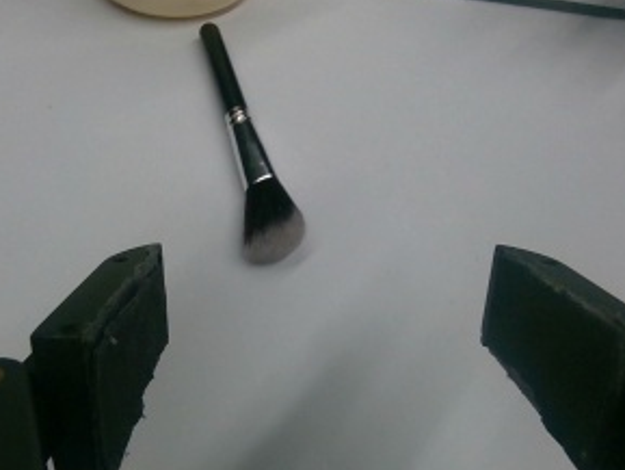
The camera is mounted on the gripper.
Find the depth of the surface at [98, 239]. Roughly 18.2 cm
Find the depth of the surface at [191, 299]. Roughly 17.3 cm
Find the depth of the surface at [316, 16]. Roughly 29.2 cm
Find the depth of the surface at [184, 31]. Roughly 26.7 cm
